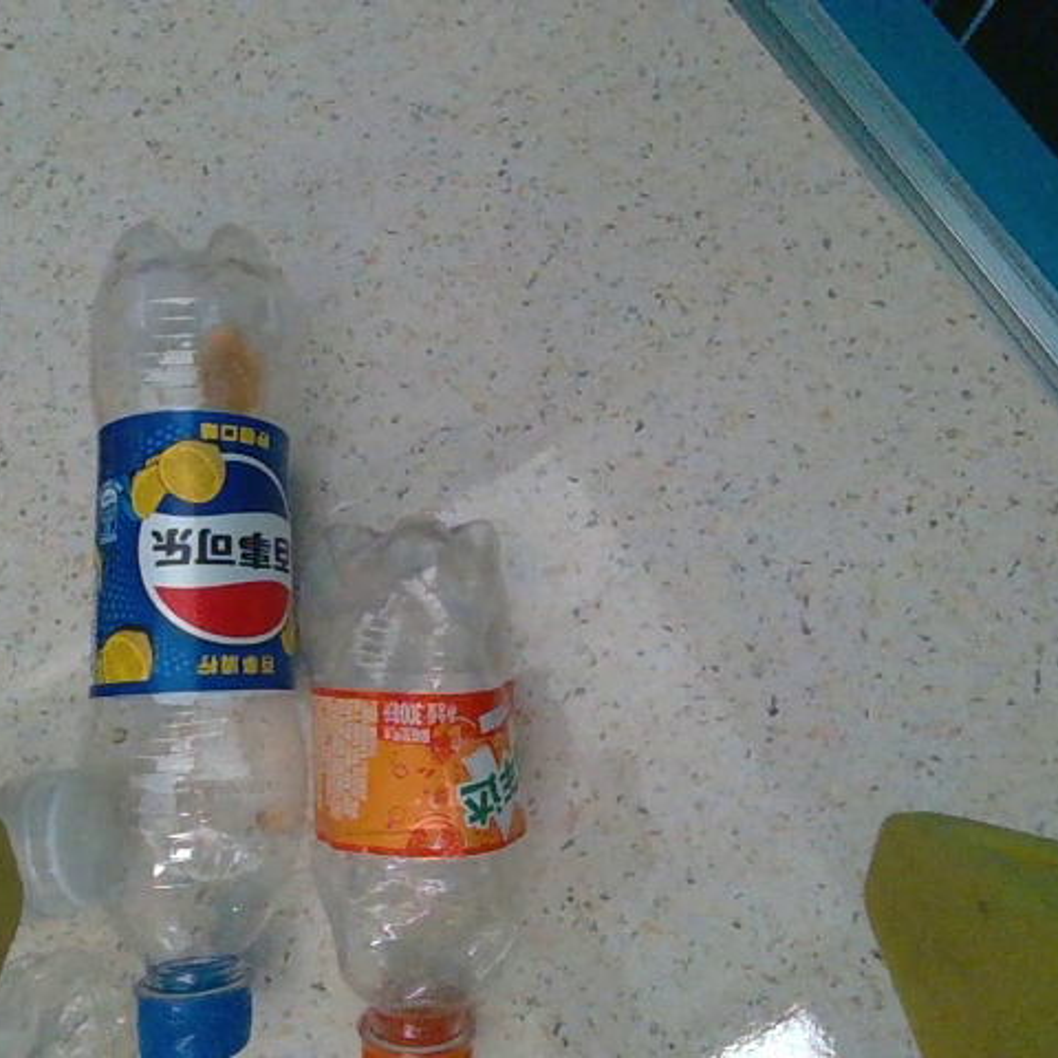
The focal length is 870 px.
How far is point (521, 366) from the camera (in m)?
0.292
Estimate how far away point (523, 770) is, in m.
0.264
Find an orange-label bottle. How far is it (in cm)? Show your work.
Location: (415, 770)
Edge pixels: (317, 774), (519, 769)
Apparent size = √((519 - 317)² + (774 - 769)²) = 202 px
Physical size ≈ 5.4 cm
Depth = focal length × physical size / apparent size = 870 × 5.4 / 202 = 23.3 cm
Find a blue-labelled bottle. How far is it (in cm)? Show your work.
Location: (195, 750)
Edge pixels: (95, 641), (294, 641)
Apparent size = 294 - 95 = 199 px
Physical size ≈ 5.3 cm
Depth = focal length × physical size / apparent size = 870 × 5.3 / 199 = 23.2 cm
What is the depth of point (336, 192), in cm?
31.3
